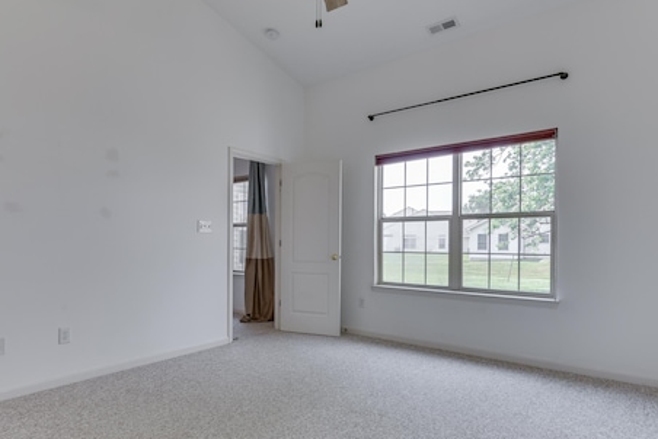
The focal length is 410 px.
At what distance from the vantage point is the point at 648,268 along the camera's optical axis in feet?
10.6

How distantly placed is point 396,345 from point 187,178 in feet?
9.17

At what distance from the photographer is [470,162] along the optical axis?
423 centimetres

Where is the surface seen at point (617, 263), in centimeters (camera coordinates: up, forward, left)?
(-36, 336, -229)

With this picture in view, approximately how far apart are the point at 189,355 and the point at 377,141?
3.08m

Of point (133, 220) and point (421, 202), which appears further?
point (421, 202)

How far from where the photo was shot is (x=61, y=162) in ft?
10.5

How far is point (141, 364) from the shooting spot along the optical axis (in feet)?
11.8

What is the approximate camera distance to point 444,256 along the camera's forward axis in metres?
4.35

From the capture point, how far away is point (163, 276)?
12.6ft

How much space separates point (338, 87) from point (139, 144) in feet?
8.30

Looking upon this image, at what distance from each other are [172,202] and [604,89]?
3.87m

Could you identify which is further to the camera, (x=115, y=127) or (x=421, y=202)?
(x=421, y=202)

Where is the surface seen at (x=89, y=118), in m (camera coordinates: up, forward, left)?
(0.82, 3.39, 1.97)

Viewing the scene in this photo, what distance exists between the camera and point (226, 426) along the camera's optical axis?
2408mm

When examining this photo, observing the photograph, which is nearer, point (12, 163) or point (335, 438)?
point (335, 438)

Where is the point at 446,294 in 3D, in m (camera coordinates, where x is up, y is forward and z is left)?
(-0.77, 4.20, -1.18)

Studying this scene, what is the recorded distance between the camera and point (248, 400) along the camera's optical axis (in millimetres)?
2825

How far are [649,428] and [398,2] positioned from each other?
3.75 metres

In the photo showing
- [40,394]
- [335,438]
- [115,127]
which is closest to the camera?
[335,438]

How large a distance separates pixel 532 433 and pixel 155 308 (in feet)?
10.4

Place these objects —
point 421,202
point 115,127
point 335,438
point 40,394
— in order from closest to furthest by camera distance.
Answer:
1. point 335,438
2. point 40,394
3. point 115,127
4. point 421,202

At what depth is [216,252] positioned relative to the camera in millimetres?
4361
